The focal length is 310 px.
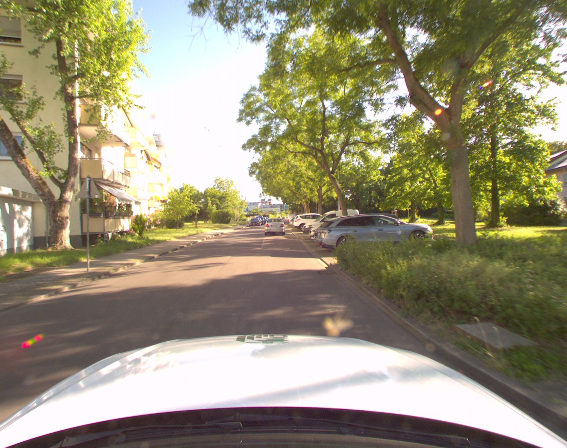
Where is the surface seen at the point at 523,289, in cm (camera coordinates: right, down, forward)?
(293, 79, 418)

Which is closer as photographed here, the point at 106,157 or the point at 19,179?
the point at 19,179

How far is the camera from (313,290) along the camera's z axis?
7007mm

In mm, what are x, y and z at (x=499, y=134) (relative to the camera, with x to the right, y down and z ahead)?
(14331, -5935, 22250)

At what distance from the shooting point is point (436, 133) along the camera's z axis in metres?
8.48

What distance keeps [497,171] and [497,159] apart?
2.80 feet

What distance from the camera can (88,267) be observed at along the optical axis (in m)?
10.3

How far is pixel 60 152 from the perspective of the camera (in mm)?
14690

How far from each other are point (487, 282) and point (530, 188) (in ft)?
70.6

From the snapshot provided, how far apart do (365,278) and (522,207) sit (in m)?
28.5

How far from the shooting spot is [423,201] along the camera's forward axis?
32.3m

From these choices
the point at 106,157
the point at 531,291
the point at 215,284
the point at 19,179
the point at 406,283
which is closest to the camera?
the point at 531,291

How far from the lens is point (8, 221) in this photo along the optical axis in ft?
40.1

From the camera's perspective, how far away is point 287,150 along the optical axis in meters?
24.4

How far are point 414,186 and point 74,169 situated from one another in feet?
114

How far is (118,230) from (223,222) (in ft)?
130

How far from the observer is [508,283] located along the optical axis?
491 cm

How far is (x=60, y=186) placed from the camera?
43.1 feet

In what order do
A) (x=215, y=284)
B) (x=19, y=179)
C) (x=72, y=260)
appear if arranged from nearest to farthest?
(x=215, y=284) < (x=72, y=260) < (x=19, y=179)

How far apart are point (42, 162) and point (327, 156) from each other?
58.8 ft

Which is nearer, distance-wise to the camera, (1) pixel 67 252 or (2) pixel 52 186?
(1) pixel 67 252

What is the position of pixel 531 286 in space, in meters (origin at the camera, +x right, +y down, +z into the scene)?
(3.45, 0.87, 4.78)
